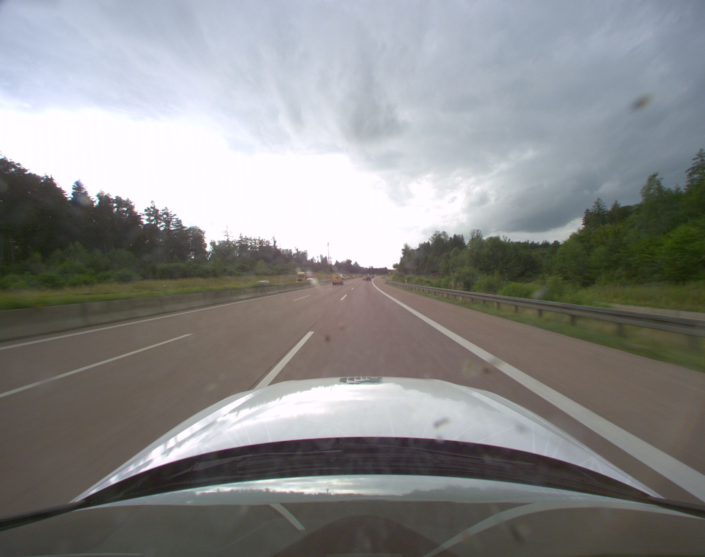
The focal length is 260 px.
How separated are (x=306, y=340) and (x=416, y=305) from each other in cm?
916

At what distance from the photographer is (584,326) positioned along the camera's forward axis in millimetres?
7036

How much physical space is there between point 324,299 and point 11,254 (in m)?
108

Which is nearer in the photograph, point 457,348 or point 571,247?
point 457,348

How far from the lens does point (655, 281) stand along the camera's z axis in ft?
93.4

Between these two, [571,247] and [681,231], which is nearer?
[681,231]

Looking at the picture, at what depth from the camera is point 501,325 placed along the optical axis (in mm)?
8010

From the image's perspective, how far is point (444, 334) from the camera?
22.7 feet

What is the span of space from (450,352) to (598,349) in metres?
2.99

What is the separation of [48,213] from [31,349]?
344 ft

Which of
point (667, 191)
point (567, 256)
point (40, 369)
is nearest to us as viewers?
point (40, 369)

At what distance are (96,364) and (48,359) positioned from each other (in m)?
1.30

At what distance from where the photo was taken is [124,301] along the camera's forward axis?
10.9m

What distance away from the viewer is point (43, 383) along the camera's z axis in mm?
4018

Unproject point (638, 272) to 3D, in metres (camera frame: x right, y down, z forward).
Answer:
(34.13, -0.58, 31.99)

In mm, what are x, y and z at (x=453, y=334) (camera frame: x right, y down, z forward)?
(2544, 1501, 6965)

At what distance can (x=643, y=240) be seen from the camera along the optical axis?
3383 cm

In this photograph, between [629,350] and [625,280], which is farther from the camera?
[625,280]

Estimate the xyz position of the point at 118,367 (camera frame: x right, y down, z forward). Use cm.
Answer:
(-423, 157, 467)

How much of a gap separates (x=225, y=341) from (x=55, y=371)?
281 cm

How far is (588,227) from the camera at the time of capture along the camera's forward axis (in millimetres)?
56935

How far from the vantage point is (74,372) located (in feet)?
14.8

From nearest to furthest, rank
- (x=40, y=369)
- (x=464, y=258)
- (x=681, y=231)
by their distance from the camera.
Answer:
(x=40, y=369) < (x=681, y=231) < (x=464, y=258)
